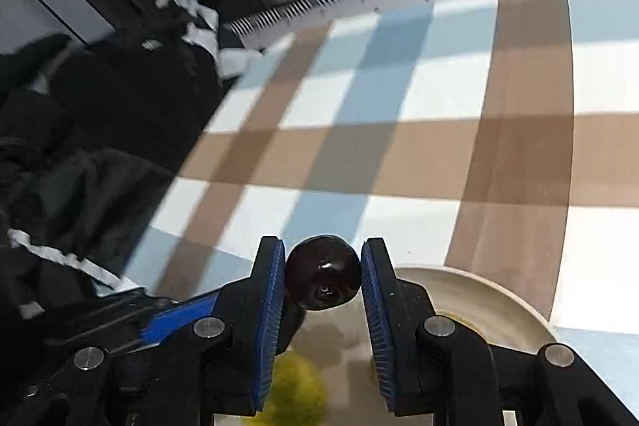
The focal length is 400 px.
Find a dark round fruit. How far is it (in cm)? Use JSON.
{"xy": [322, 269], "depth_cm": 12.2}
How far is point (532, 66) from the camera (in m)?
0.252
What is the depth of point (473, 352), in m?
0.068
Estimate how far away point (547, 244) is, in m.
0.179
